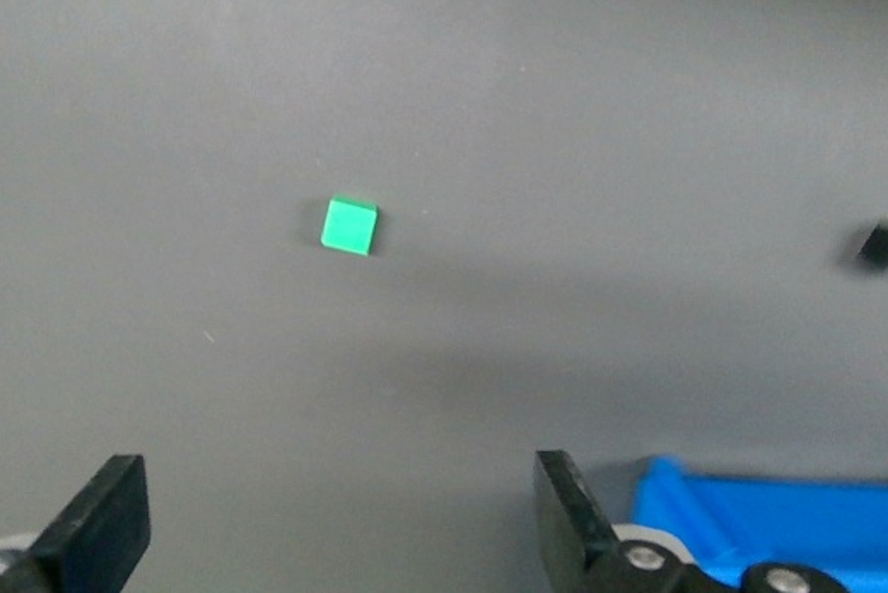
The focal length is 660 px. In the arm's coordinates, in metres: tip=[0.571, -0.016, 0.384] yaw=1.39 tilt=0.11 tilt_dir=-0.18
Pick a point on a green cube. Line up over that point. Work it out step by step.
Green cube: pixel (349, 228)
Going straight down, the gripper lands at: (371, 234)
Gap right in the image: about -0.018 m
Gap up in the image: about 0.006 m
Image right, in the arm's axes = (cos(yaw), sin(yaw)) = (cos(1.39), sin(1.39)) = (0.180, 0.984)
Image up, in the arm's axes = (-sin(yaw), cos(yaw)) = (-0.984, 0.180)
Move = gap right * image right + gap up * image up = -0.018 * (0.180, 0.984) + 0.006 * (-0.984, 0.180) = (-0.009, -0.017) m
Target = tip + move = (0.571, -0.016) + (-0.009, -0.017) = (0.562, -0.033) m
Length of the move = sqrt((-0.009)^2 + (-0.017)^2) = 0.019 m
Lined up already (within 0.02 m)? 0.019 < 0.02, so yes
